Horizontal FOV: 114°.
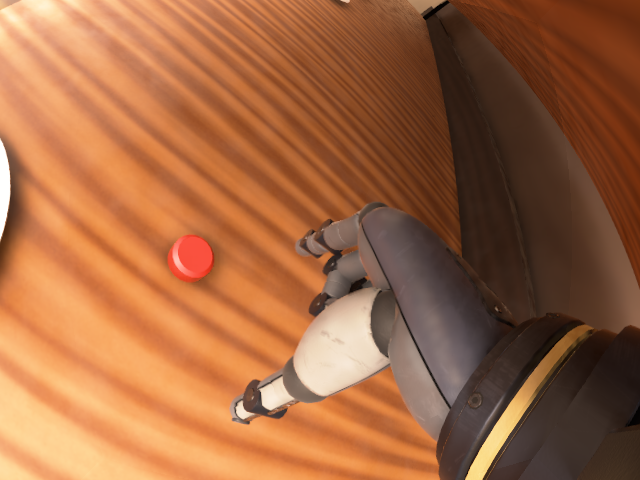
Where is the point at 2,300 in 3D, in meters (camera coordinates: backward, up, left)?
(-0.166, -0.049, 0.258)

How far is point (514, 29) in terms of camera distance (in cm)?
40.7

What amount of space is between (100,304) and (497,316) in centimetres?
28.5

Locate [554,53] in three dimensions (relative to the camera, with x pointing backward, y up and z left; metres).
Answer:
(-0.261, 0.220, -0.276)

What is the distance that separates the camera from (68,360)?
192 millimetres

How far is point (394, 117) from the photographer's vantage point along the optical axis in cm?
82.0

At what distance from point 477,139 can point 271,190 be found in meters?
0.911

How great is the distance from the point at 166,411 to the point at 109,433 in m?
0.057

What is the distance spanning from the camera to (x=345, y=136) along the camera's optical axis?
1.961 ft

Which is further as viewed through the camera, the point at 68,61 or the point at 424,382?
the point at 68,61

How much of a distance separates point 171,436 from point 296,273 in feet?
0.776

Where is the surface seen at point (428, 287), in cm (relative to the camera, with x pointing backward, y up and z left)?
(-8.9, -1.4, -3.1)

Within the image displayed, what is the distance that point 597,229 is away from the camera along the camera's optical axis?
1.771 ft

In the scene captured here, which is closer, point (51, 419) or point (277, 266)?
point (51, 419)

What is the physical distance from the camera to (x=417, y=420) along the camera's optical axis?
0.077 metres

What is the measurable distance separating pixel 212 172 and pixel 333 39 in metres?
0.661

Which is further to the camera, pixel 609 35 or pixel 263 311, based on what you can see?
pixel 263 311

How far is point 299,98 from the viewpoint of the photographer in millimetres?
544

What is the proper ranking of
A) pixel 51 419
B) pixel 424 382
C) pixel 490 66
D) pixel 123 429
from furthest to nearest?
pixel 490 66 → pixel 123 429 → pixel 51 419 → pixel 424 382

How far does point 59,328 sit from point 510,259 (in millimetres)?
793

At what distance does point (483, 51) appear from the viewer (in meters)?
1.528

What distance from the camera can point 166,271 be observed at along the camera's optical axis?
0.931ft

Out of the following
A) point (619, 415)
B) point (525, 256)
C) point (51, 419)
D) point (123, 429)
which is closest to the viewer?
point (619, 415)
